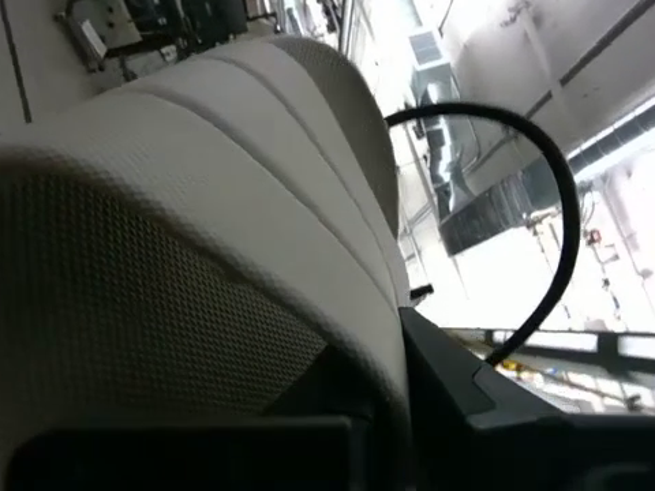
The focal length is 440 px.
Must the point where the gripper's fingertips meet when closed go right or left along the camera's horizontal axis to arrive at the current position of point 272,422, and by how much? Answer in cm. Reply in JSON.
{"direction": "left", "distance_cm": 1.9}

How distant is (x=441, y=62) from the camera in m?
3.683

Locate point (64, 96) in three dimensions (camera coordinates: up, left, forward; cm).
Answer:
(107.8, 189.2, 324.1)

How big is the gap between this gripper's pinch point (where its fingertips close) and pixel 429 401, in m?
0.041

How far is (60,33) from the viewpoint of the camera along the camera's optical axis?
3451mm

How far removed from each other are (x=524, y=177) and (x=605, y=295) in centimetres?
83.4

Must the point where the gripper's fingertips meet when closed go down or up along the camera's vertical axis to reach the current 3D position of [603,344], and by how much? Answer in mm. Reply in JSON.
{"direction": "down", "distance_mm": 353}

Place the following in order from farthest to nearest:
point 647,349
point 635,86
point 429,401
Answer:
1. point 635,86
2. point 647,349
3. point 429,401

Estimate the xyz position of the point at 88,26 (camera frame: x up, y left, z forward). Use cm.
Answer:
(183.5, 200.3, 375.8)

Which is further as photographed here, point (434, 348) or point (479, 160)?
point (479, 160)

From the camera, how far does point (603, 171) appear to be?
6.988 feet

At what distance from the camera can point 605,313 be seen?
8.156 feet

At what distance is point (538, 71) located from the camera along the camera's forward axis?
2774 mm

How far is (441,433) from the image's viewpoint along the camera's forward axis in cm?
6.3

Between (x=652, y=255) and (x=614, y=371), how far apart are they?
3.146 feet

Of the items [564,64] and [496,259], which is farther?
[496,259]

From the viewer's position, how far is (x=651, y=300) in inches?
87.85

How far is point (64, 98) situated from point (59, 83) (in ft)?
0.338

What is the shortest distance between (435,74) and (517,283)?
6.142 ft

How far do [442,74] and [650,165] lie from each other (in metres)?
2.032

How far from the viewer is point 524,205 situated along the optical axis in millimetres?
2769

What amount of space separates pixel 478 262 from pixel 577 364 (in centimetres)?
197.3

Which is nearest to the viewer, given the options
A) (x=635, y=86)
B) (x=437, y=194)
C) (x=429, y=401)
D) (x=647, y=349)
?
(x=429, y=401)

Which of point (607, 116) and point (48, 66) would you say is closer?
point (607, 116)

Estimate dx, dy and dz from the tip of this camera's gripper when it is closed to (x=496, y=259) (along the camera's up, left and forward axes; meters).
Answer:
(-0.092, -1.309, 3.304)

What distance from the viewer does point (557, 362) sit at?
194.6cm

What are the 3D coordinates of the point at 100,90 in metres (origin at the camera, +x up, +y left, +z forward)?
(1.359, 1.991, 3.937)
